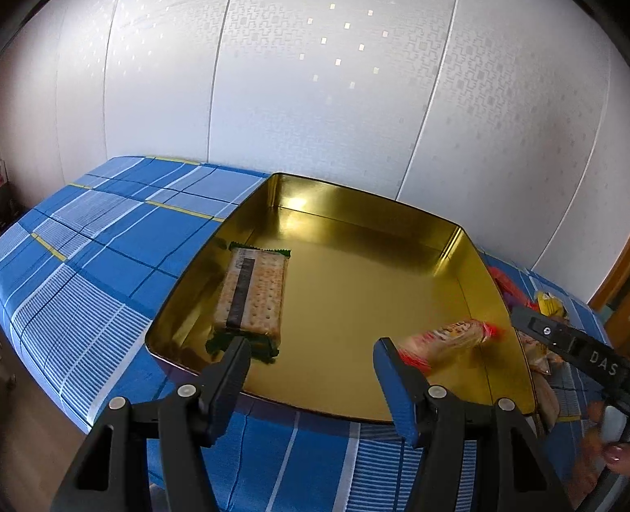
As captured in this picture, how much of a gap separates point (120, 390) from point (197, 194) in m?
0.302

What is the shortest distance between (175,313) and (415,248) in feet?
1.018

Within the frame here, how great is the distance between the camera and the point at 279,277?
20.5 centimetres

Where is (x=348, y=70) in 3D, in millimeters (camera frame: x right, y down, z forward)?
(57, -311, 331)

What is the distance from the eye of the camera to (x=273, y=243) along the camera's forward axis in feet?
0.919

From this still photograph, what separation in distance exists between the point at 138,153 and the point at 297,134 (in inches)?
16.54

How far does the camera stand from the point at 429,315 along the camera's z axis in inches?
9.36

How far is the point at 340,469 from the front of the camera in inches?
4.50

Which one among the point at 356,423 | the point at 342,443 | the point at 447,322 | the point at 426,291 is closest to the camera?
the point at 356,423

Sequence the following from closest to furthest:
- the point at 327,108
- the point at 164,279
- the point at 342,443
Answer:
the point at 342,443, the point at 164,279, the point at 327,108

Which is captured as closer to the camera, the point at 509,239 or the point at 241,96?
the point at 241,96

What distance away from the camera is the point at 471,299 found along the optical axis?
258mm

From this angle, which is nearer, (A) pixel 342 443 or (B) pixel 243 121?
(A) pixel 342 443

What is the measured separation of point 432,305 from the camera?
0.252 m

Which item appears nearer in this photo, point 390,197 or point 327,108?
point 327,108

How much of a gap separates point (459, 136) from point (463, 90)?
8.8 cm

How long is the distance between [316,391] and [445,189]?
16.40 inches

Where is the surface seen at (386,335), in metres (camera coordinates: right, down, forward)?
(0.064, 0.070, 0.208)

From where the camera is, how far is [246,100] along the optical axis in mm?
390

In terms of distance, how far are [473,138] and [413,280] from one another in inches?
11.71

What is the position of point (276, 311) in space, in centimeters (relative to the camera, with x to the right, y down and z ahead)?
(-2.8, 4.0, 17.7)

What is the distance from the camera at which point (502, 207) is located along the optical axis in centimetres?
39.6

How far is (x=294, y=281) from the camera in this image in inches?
9.45
